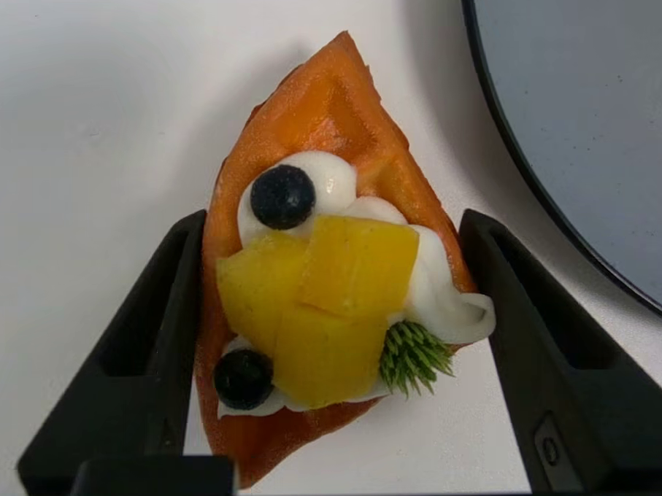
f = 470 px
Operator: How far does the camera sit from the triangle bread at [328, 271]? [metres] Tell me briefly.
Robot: Measured from the camera, the triangle bread at [328, 271] is 0.09 m away.
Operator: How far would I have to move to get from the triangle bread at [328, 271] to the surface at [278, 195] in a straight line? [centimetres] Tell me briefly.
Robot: The estimated distance from the surface at [278, 195] to the triangle bread at [328, 271] is 2 cm.
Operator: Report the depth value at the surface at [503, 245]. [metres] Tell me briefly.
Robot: The distance from the camera to the surface at [503, 245] is 0.11 m.
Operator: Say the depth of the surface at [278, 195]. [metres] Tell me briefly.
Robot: The surface at [278, 195] is at a depth of 0.09 m.
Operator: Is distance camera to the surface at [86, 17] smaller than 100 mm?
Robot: No
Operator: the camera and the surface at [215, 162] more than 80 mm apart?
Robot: Yes
